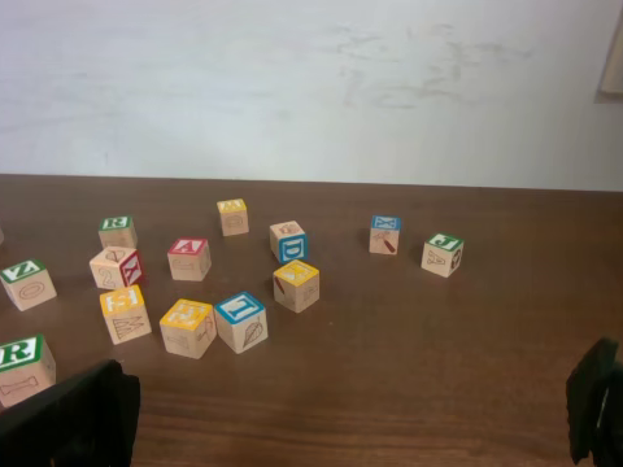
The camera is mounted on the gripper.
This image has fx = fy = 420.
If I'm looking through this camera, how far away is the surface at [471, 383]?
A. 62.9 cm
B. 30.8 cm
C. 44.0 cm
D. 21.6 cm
B.
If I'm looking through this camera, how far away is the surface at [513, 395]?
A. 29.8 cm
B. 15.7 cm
A.
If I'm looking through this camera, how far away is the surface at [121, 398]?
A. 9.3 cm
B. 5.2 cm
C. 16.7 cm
A.
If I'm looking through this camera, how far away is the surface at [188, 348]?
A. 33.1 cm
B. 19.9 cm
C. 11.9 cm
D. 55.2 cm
A.
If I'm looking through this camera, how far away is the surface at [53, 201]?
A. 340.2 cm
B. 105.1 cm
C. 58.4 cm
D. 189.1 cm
C.
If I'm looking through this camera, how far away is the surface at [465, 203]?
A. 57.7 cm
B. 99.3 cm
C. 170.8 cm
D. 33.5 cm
A.
